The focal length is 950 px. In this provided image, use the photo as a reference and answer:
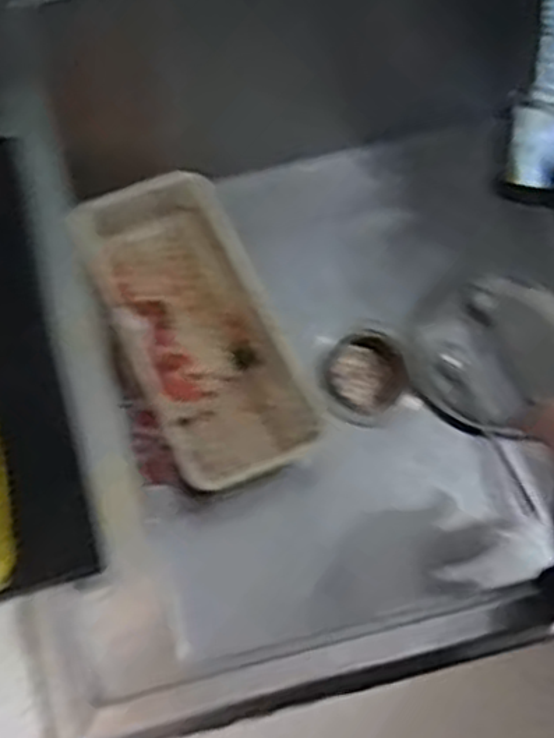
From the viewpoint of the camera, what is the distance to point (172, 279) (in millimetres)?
917

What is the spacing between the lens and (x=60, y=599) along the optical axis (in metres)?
0.51

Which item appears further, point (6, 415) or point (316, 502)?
point (316, 502)

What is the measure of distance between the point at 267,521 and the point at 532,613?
0.37 metres

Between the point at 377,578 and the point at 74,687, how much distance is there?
407 mm

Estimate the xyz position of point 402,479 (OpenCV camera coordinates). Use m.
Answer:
(0.109, 0.097, 0.866)

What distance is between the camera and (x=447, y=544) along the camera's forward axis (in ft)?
2.79

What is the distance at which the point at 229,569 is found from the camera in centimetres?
84.9

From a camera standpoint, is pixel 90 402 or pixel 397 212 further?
pixel 397 212

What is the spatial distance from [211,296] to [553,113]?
1.513 ft

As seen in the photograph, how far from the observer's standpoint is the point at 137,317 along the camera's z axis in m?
0.84

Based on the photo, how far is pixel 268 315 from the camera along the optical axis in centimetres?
84.9

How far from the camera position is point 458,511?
0.85 m

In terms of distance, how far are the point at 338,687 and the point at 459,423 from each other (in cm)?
40.8

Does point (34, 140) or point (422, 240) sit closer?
point (34, 140)

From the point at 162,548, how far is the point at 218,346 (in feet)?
0.62

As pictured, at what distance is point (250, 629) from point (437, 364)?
0.962 ft

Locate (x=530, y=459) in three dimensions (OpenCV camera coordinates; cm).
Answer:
(21.3, 7.6, 84.2)

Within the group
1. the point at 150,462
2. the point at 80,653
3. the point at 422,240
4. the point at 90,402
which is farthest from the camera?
the point at 422,240

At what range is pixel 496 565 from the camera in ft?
2.75

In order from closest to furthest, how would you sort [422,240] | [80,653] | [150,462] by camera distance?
[80,653]
[150,462]
[422,240]

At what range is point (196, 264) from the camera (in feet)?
3.02

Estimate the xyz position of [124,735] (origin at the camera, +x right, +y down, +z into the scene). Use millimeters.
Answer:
(-78, 187, 487)
